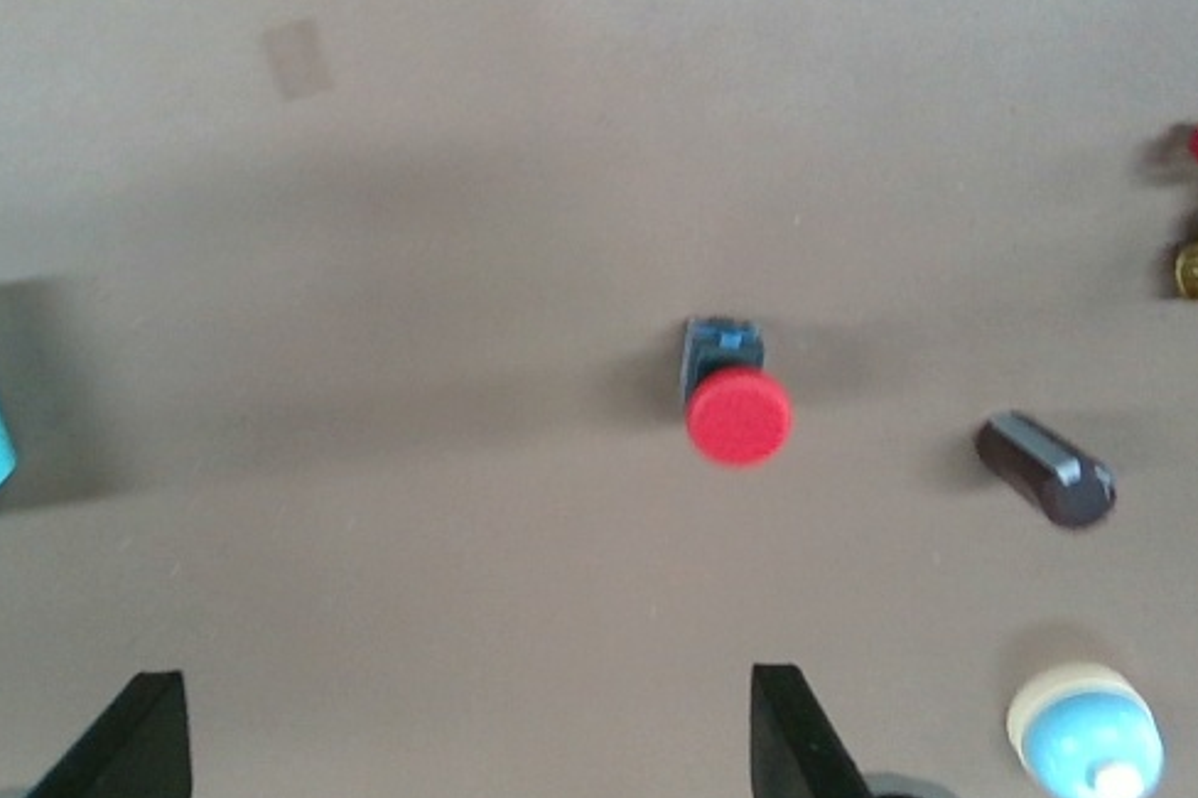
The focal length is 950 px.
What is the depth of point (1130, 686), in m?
0.454
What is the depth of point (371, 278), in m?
0.418
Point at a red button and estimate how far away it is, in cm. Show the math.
Location: (737, 411)
Edge pixels: (703, 381), (775, 452)
Span in the image = sqrt((775 - 703)**2 + (452 - 381)**2) = 101 px
Physical span ~ 3.9 cm
Distance from the camera = focal length * physical span / span in the image = 950 * 3.9 / 101 = 36.7 cm
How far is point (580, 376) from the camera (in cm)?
42.6
